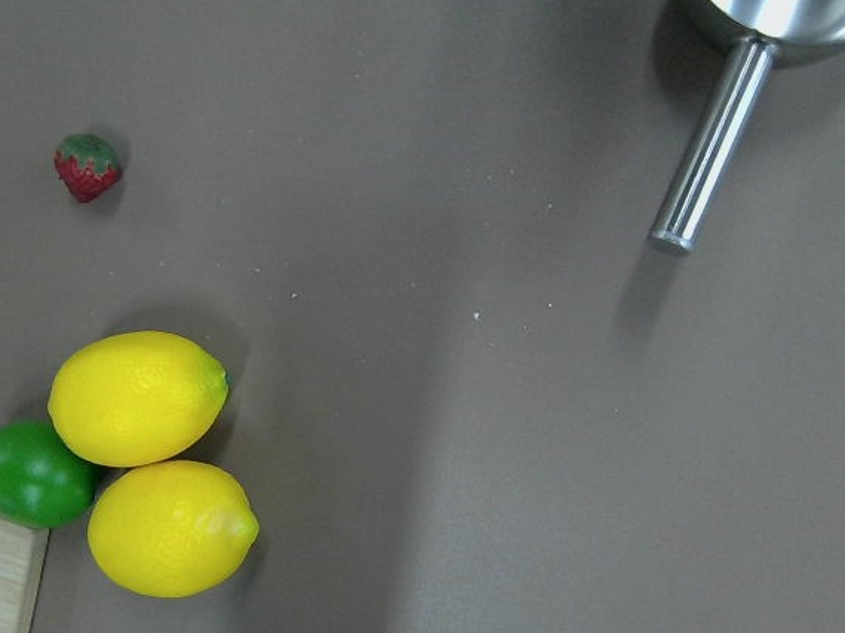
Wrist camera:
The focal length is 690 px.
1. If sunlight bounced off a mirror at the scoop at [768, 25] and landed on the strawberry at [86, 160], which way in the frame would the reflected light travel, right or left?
left
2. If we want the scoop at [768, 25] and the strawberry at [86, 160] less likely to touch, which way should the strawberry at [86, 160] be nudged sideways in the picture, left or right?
left
